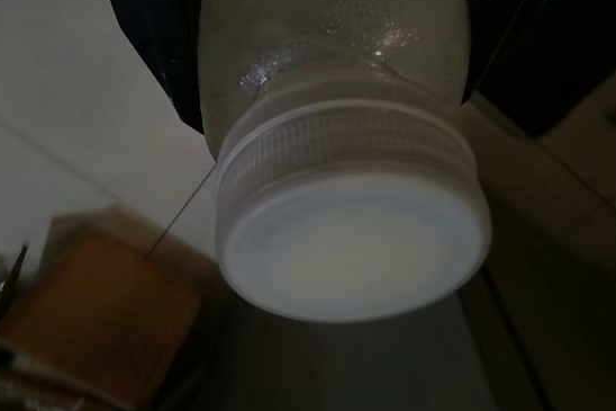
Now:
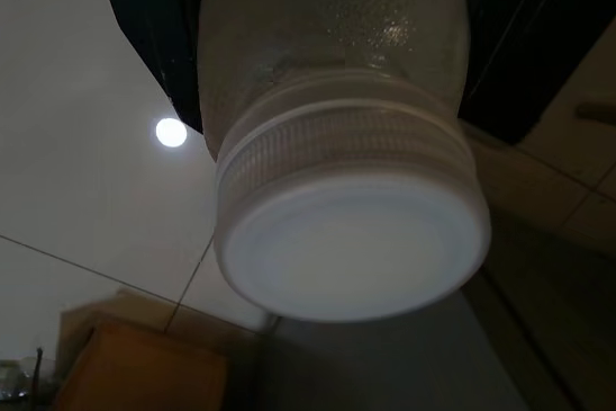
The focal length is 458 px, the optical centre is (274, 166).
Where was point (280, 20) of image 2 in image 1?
moved
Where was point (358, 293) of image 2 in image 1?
on the gripper
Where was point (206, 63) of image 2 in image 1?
on the gripper
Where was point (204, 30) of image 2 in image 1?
on the gripper
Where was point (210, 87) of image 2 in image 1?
on the gripper
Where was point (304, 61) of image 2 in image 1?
moved
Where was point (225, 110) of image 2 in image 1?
on the gripper
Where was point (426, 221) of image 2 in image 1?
on the gripper
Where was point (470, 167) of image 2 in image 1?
on the gripper
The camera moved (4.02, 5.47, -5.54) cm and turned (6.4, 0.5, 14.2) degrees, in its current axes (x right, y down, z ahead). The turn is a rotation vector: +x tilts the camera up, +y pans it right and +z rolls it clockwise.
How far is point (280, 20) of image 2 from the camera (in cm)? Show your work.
Same point in image 1: it moved, so can't triangulate
Depth ~ 6.5 cm
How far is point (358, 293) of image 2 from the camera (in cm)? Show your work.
Same point in image 1: it moves with the camera, so can't triangulate
Depth ~ 7.4 cm
